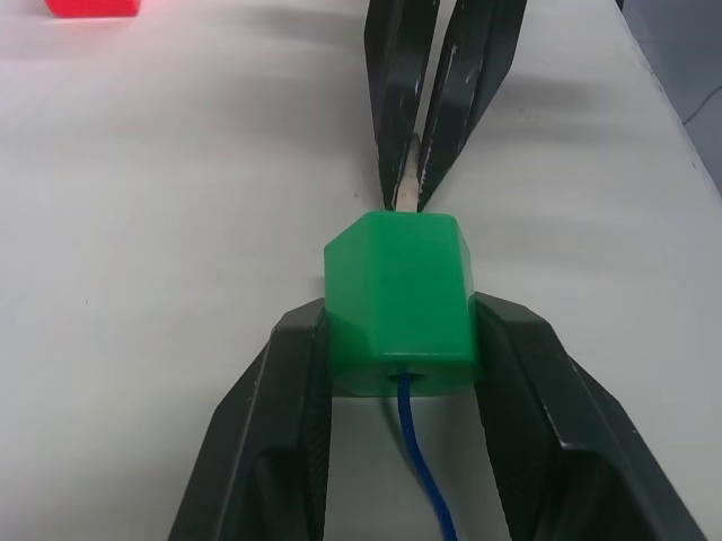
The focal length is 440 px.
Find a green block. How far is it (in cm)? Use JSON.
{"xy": [397, 295], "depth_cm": 7.9}
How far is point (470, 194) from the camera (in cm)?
12.1
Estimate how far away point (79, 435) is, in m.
0.09
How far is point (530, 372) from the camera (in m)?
0.07
